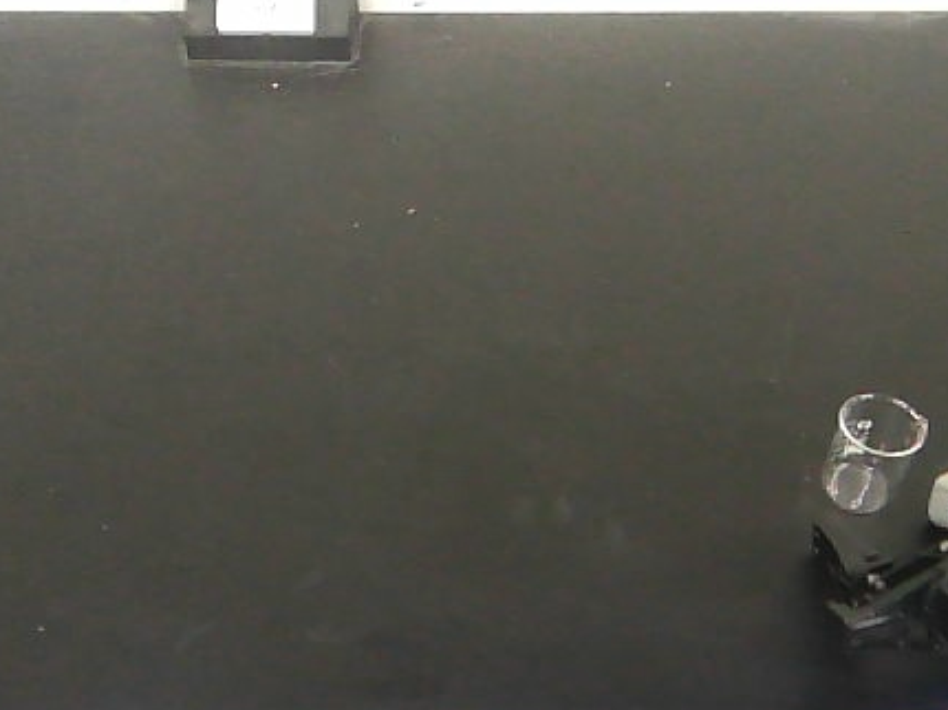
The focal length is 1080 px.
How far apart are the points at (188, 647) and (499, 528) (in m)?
0.19
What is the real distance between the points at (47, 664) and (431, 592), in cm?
21.1
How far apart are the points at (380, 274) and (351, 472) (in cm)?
18.6
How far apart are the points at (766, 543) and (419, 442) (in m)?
0.23
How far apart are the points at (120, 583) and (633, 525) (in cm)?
29.9
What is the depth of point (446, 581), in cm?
62.2
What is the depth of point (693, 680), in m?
0.58
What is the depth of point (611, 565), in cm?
63.0
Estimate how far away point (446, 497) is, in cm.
65.8
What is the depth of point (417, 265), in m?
0.80
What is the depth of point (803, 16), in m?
1.05
